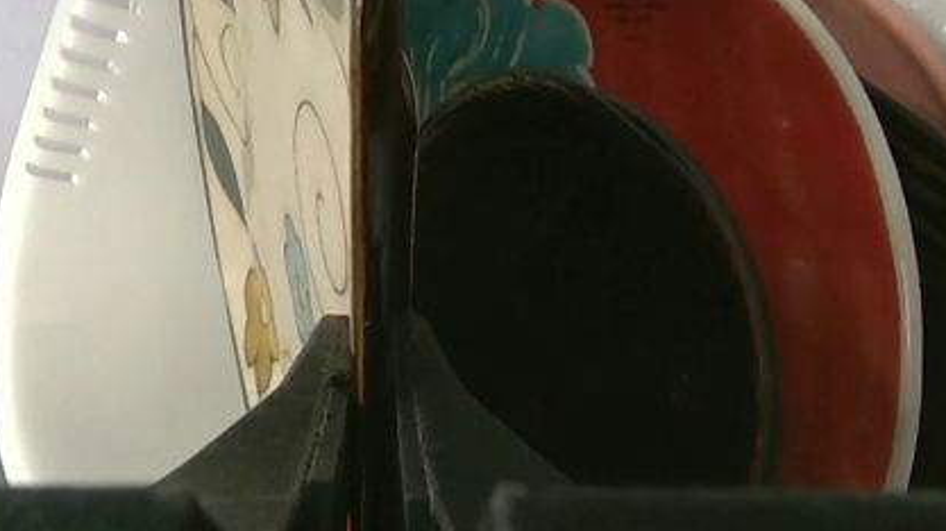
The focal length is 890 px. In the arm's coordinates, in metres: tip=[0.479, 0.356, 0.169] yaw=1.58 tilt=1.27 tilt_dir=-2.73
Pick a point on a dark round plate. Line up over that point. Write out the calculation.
Dark round plate: pixel (588, 280)
Spot straight below the gripper: (667, 353)
Offset right in the image ~ -0.018 m
Offset up in the image ~ 0.018 m
Image right, in the arm's axes = (cos(yaw), sin(yaw)) = (cos(1.58), sin(1.58)) = (-0.009, 1.000)
Image up, in the arm's axes = (-sin(yaw), cos(yaw)) = (-1.000, -0.009)
Move = offset right * image right + offset up * image up = -0.018 * (-0.009, 1.000) + 0.018 * (-1.000, -0.009) = (-0.018, -0.018) m
Goal = tip + move = (0.479, 0.356) + (-0.018, -0.018) = (0.461, 0.338) m
Length of the move = sqrt((-0.018)**2 + (-0.018)**2) = 0.025 m
Lined up before the move (within 0.02 m)? 0.025 >= 0.02, so no
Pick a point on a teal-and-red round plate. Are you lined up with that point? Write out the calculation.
Teal-and-red round plate: pixel (747, 98)
Spot straight below the gripper: (667, 353)
Offset right in the image ~ 0.023 m
Offset up in the image ~ 0.054 m
Image right, in the arm's axes = (cos(yaw), sin(yaw)) = (cos(1.58), sin(1.58)) = (-0.009, 1.000)
Image up, in the arm's axes = (-sin(yaw), cos(yaw)) = (-1.000, -0.009)
Move = offset right * image right + offset up * image up = 0.023 * (-0.009, 1.000) + 0.054 * (-1.000, -0.009) = (-0.054, 0.023) m
Goal = tip + move = (0.479, 0.356) + (-0.054, 0.023) = (0.425, 0.379) m
Length of the move = sqrt((-0.054)**2 + 0.023**2) = 0.059 m
Lined up (within 0.02 m)? 0.059 >= 0.02, so no
